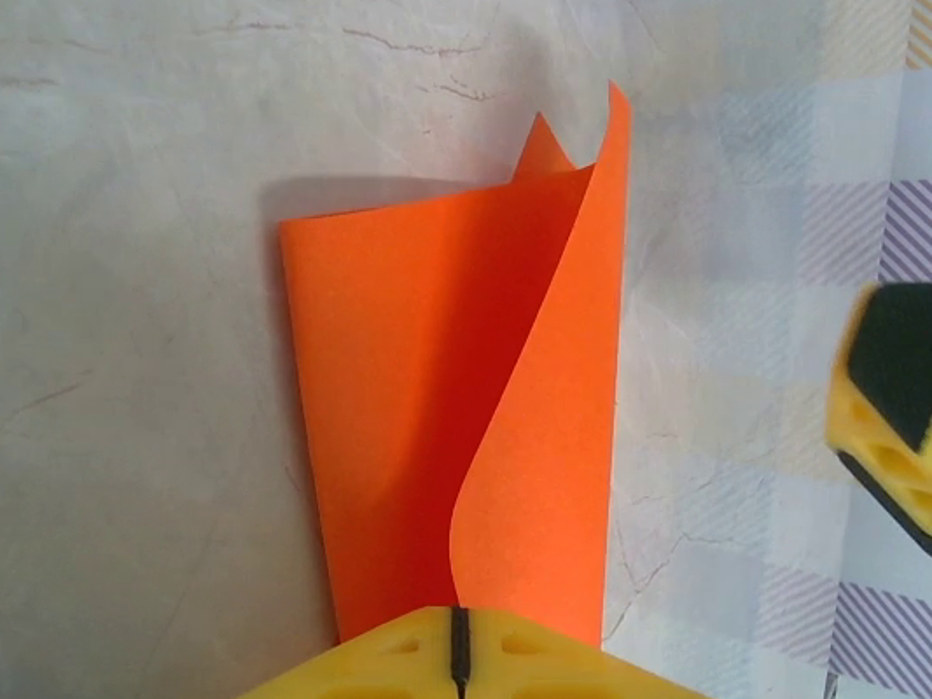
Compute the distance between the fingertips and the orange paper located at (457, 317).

46 mm

